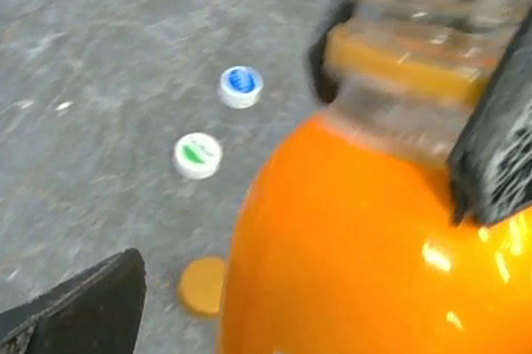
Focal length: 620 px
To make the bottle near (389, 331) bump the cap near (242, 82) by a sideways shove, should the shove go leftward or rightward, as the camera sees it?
Leftward
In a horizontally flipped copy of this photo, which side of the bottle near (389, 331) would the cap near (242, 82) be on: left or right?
Right
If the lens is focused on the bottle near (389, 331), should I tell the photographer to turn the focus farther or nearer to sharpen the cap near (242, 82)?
Farther
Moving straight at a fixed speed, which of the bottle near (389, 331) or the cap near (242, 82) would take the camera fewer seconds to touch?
The bottle
